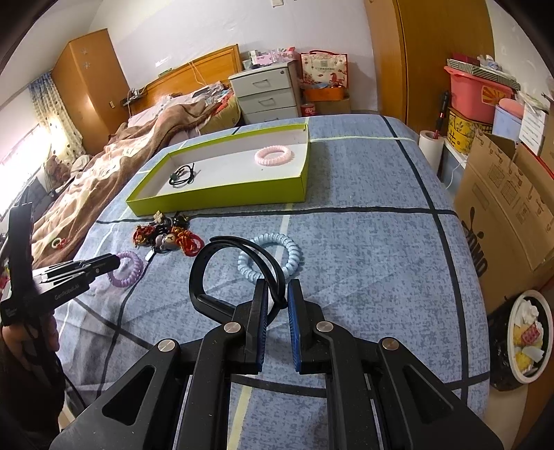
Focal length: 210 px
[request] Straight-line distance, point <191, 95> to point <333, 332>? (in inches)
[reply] 74.9in.
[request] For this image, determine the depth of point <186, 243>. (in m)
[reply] 0.205m.
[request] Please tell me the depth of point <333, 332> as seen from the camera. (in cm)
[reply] 7.1cm.
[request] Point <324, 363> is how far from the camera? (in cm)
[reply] 6.1cm.
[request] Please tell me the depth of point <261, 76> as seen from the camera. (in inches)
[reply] 41.8in.
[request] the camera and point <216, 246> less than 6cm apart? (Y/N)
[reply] N.
